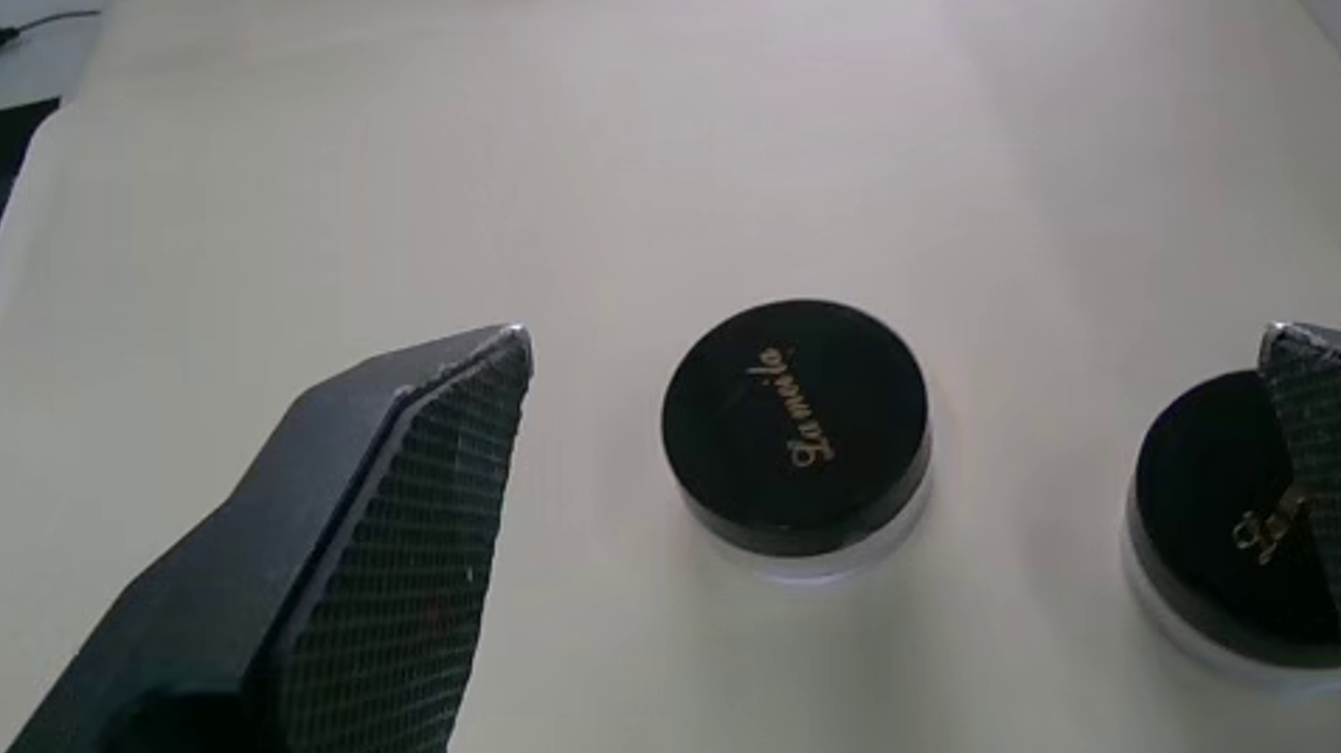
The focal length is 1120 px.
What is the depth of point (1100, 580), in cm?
20.2
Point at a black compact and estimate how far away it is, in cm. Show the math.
Pixel: (794, 411)
Edges: (664, 435), (929, 435)
Span in the image = 929 − 664 = 265 px
Physical span ≈ 4.8 cm
Depth = focal length × physical span / span in the image = 1120 × 4.8 / 265 = 20.3 cm
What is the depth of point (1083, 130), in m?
0.276
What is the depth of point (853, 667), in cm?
19.7
